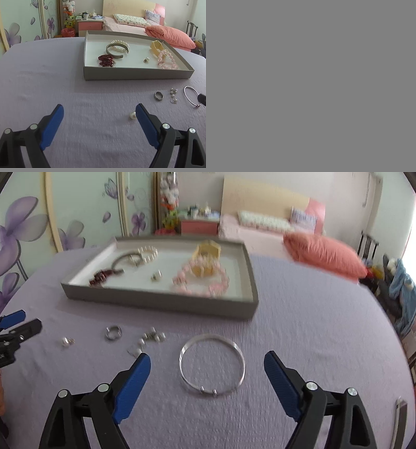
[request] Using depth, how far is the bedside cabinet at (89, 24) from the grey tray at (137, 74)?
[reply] Close to 1790mm.
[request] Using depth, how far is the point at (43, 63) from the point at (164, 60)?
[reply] Close to 373mm.
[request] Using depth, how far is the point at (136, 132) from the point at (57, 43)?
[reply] Close to 343mm.
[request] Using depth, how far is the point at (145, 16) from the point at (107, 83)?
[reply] Close to 2308mm.
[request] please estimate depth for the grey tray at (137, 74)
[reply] 209mm.
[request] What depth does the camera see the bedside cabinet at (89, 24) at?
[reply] Roughly 1637mm from the viewpoint.
